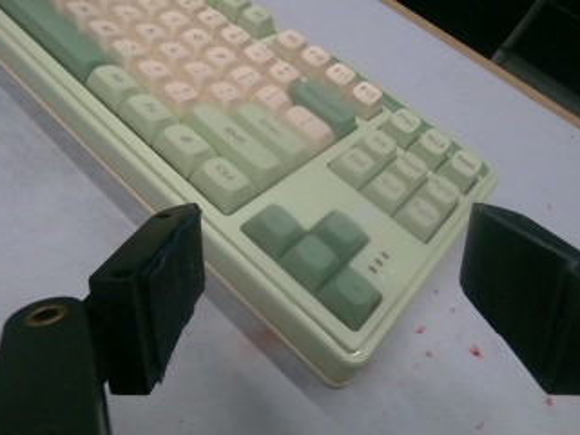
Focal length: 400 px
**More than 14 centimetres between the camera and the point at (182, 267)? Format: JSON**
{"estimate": false}

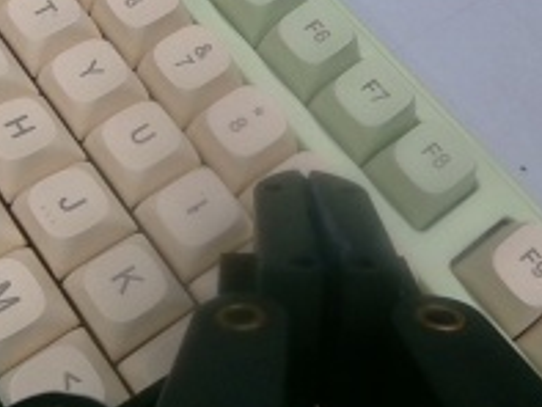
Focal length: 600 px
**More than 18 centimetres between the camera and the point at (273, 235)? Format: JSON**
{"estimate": false}

